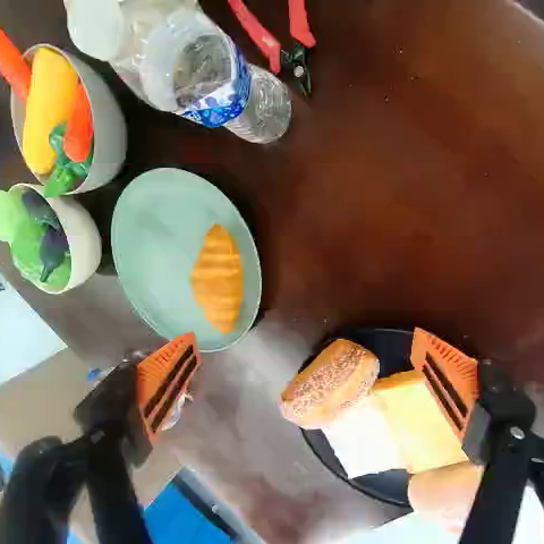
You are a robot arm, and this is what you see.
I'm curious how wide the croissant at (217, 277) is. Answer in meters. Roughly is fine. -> 0.06
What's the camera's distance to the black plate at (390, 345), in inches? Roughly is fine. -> 12
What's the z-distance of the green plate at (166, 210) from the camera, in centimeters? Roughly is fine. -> 36
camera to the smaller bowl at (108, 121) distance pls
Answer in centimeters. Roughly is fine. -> 31
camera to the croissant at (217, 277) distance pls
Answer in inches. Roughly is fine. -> 13
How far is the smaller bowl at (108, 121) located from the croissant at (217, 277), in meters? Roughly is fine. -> 0.22
